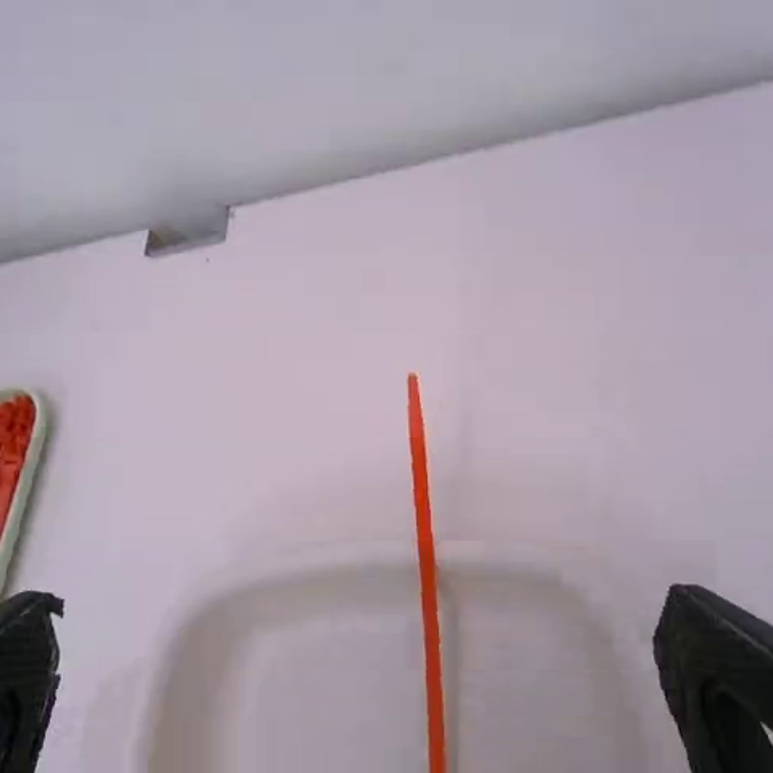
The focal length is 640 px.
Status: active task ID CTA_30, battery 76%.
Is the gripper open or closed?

Open

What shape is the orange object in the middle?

It is a long, thin strip that narrows towards the top.

how far sideways is the spot seen at [276, 659] from the tool tip

3.7cm left.

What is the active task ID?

The active task ID is CTA_30.

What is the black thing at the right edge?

A gripper finger

